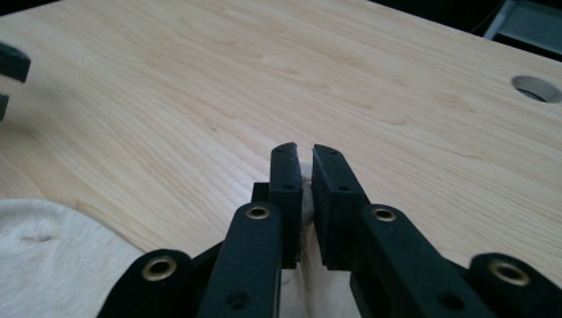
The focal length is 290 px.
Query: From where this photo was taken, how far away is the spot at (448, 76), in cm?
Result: 31 centimeters from the camera.
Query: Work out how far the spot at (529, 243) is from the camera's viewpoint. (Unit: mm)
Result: About 186 millimeters.
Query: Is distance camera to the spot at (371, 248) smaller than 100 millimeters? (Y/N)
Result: Y.
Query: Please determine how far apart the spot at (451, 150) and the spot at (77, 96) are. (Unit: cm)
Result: Around 33 centimeters, point to point.
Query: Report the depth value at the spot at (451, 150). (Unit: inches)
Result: Roughly 9 inches.
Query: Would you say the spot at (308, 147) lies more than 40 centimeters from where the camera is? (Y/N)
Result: N.
